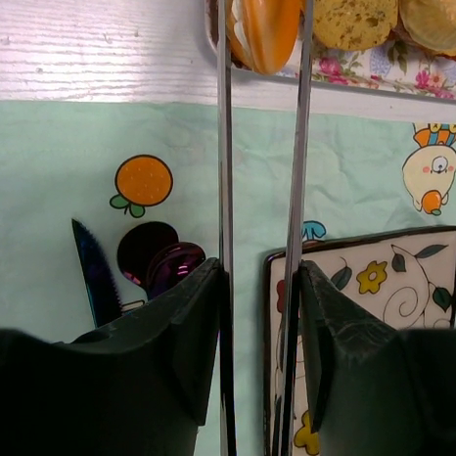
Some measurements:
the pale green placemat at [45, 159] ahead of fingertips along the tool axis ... 9 cm
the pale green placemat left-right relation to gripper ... left
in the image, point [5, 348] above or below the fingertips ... below
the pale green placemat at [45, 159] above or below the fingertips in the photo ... above
